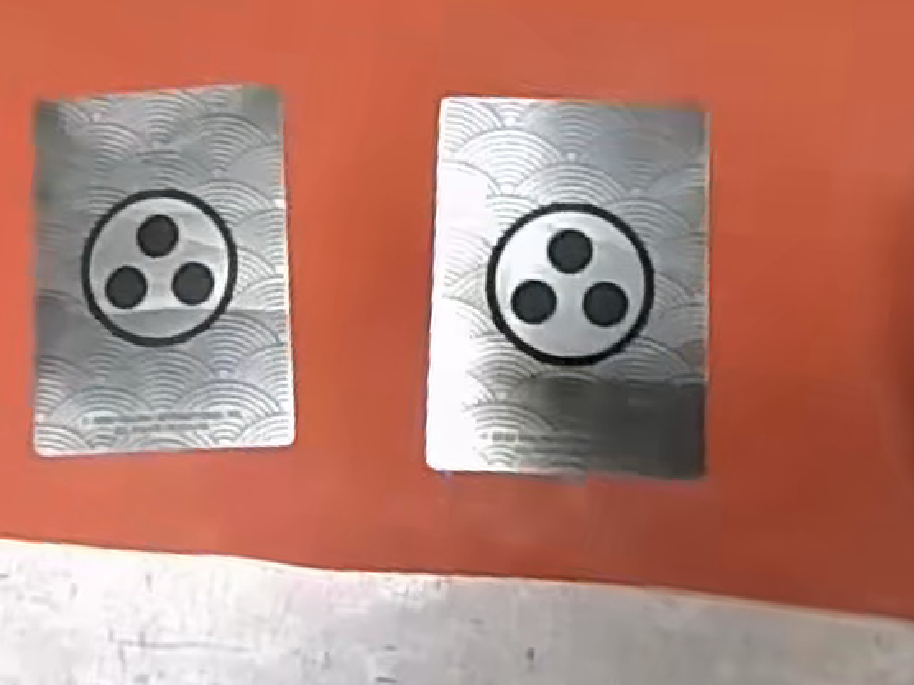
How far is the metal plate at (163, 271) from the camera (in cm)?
29.7
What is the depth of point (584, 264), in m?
0.283
